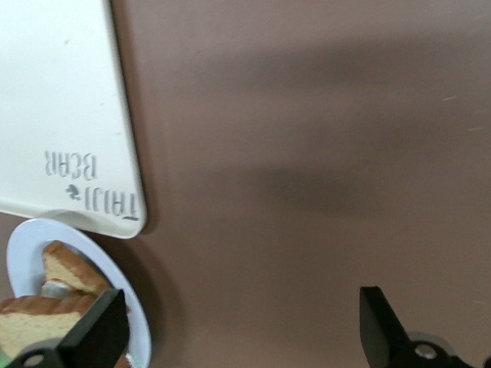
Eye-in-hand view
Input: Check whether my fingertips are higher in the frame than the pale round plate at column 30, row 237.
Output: No.
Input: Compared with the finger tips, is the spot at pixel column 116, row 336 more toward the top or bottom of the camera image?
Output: Bottom.
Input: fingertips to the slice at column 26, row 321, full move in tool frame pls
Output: Left: 23.6 centimetres, down: 14.2 centimetres, forward: 22.3 centimetres.
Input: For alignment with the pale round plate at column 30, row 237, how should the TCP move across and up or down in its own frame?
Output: Left: 26.0 centimetres, down: 7.3 centimetres.
